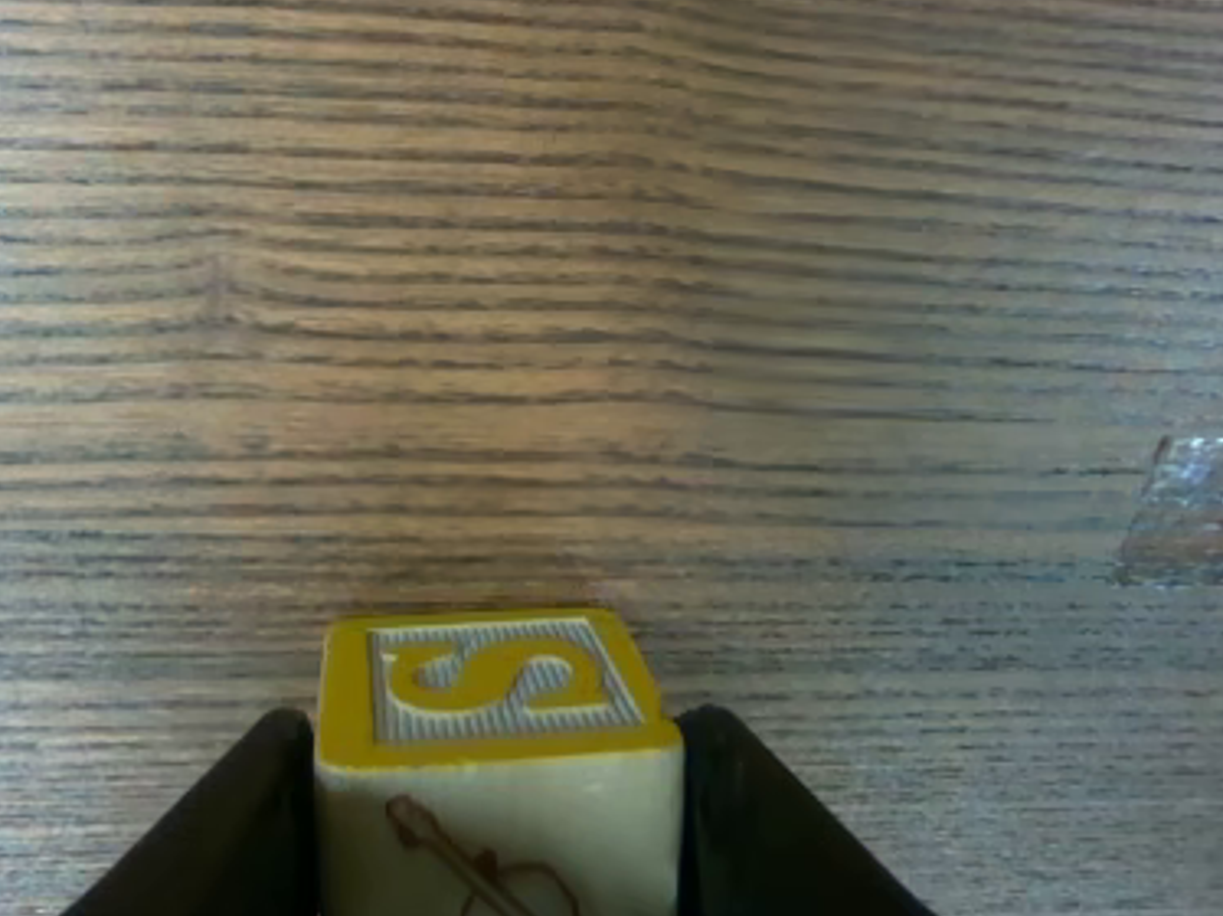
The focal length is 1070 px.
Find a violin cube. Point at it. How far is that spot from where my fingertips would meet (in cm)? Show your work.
Where the fingertips would meet: pixel (494, 764), depth ≈ 9.5 cm
Violin cube: pixel (498, 750), depth ≈ 8.3 cm
Forward = object depth - fingertip depth = 8.3 - 9.5 = -1.2 cm
Right of the fingertips ≈ 0.0 cm
Down from the fingertips ≈ -0.5 cm
Straight-line distance = √(forward² + right² + down²) = √((-1.2)² + 0.0² + (-0.5)²) = 1.3 cm
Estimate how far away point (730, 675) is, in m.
0.116
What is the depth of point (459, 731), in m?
0.086
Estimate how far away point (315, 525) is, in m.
0.108
